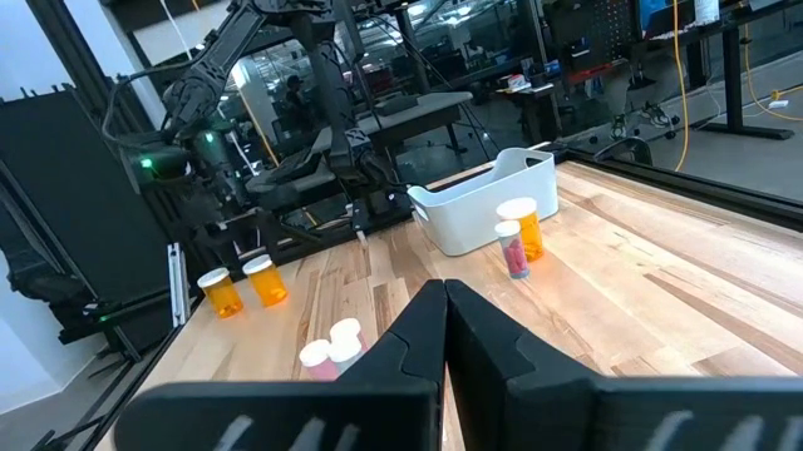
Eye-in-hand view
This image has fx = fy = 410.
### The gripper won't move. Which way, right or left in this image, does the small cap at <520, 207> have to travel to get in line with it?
left

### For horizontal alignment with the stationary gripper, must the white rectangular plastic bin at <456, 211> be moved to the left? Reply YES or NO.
YES

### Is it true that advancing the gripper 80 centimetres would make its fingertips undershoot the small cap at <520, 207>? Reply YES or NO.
NO

